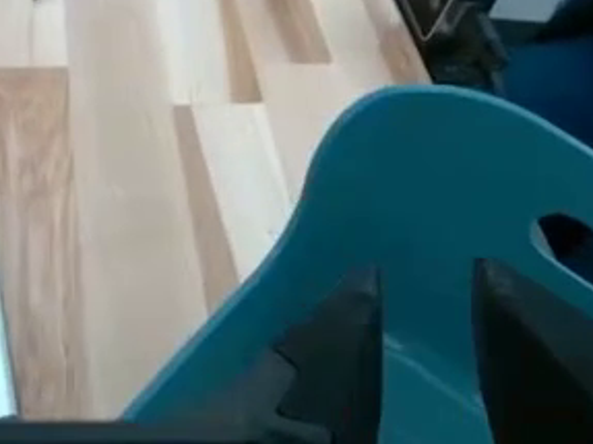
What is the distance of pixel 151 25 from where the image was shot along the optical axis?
0.34 metres

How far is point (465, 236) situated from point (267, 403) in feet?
0.55

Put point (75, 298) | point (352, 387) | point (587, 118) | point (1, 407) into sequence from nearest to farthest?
point (352, 387) → point (1, 407) → point (75, 298) → point (587, 118)

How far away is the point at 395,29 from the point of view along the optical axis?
0.38 m

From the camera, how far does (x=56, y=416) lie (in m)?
0.23

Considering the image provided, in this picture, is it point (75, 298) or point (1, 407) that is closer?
point (1, 407)

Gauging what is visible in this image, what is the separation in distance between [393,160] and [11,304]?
0.15 meters

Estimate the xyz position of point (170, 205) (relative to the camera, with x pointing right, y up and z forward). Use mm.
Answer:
(-51, 7, 284)

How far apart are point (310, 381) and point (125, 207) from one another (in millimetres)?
225

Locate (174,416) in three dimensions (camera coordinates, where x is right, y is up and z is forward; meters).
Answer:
(-0.029, -0.047, 0.170)

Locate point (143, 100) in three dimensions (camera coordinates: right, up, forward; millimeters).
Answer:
(-69, 56, 311)

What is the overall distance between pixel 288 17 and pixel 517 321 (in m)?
0.31

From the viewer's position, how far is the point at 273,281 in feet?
0.63

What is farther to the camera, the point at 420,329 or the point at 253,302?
the point at 420,329

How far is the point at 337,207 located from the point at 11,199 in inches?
5.64

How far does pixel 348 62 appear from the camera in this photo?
1.158ft

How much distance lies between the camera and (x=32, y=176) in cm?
27.8

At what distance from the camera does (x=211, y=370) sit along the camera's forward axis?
181 mm

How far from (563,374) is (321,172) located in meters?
0.12

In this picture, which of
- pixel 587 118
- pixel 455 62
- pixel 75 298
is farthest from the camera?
pixel 587 118

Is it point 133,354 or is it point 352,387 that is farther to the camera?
point 133,354

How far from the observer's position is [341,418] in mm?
62

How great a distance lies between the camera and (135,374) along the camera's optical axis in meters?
0.24
